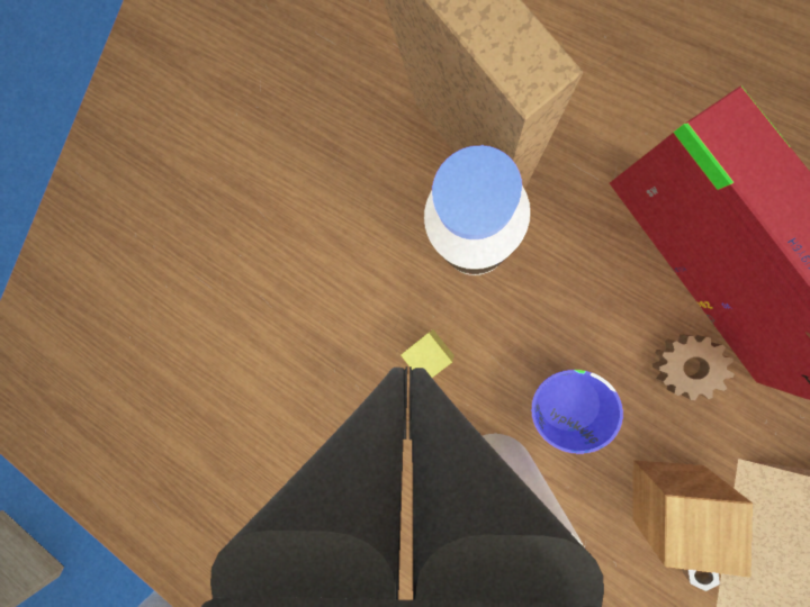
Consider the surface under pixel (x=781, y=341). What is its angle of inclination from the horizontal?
90 degrees
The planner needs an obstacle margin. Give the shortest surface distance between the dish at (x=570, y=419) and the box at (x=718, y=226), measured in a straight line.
75 mm
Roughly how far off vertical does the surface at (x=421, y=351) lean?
90 degrees
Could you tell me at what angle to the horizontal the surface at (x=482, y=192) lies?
0 degrees
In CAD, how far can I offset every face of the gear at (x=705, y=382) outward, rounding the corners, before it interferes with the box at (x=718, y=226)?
6 mm
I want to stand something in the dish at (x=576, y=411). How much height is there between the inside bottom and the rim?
17 mm
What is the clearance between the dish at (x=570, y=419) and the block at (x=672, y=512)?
30 mm
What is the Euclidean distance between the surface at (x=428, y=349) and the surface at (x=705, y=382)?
172 mm
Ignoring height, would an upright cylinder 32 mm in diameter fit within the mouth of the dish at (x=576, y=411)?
yep
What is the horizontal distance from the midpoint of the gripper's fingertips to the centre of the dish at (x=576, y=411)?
97 mm
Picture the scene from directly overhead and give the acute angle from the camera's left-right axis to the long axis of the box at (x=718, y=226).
56 degrees
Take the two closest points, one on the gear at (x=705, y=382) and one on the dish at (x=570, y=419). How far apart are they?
33 mm
